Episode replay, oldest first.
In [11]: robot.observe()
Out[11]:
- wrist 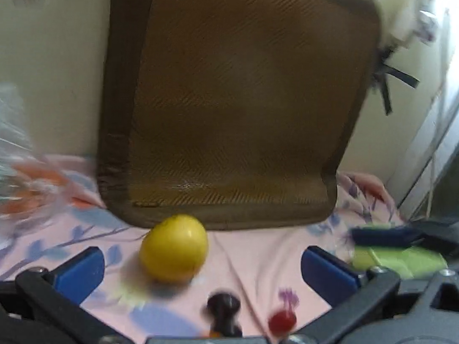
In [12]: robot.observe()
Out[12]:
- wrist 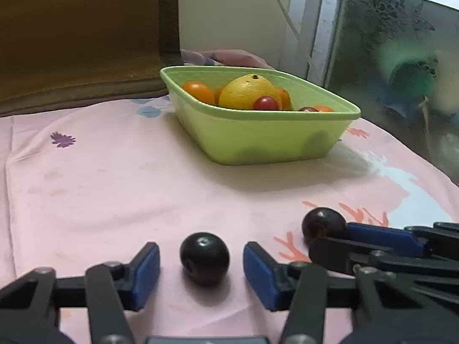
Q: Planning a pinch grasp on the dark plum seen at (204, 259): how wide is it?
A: The dark plum seen at (204, 259): about 2.4 centimetres.
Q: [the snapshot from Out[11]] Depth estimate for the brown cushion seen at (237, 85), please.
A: About 36.1 centimetres.
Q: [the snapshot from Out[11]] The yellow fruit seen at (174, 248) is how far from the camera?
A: About 27.1 centimetres from the camera.
